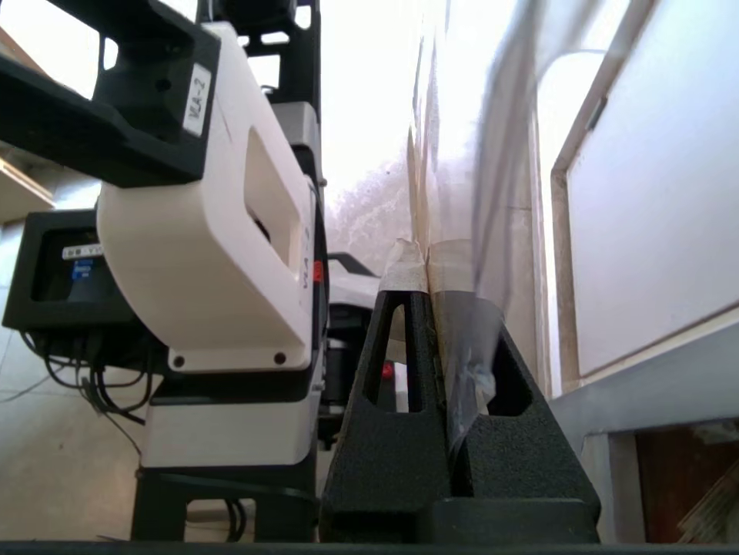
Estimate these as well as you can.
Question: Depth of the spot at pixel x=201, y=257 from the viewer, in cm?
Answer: about 28.3 centimetres

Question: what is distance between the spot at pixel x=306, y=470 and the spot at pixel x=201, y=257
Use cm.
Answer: about 22.6 centimetres

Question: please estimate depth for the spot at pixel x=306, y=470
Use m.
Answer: about 0.421 metres

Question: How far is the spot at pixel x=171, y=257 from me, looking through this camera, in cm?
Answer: about 28.1 centimetres

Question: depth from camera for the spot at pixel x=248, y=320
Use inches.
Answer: about 14.9 inches

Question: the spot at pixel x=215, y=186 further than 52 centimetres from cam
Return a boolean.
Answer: false

